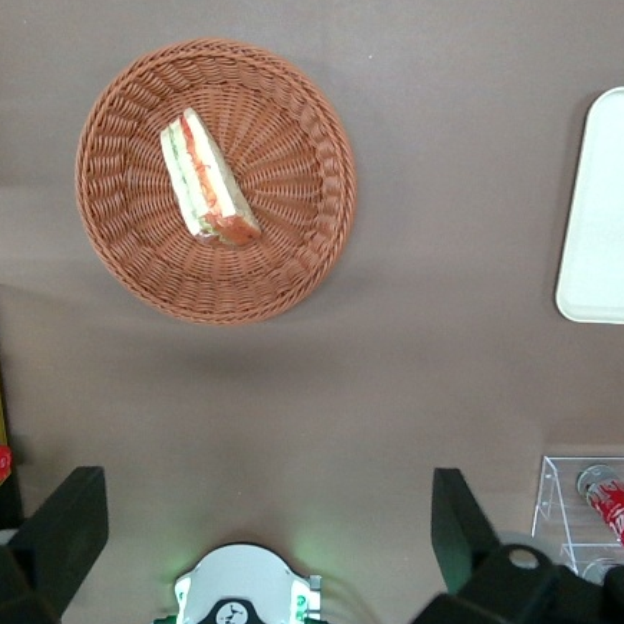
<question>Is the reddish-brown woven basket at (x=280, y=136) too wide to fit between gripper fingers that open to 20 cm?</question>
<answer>yes</answer>
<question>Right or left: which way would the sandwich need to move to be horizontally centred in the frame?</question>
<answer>right</answer>
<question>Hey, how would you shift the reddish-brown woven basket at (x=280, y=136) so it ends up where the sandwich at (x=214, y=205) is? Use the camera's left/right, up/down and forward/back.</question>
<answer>6 cm to the left / 9 cm down / 9 cm back</answer>
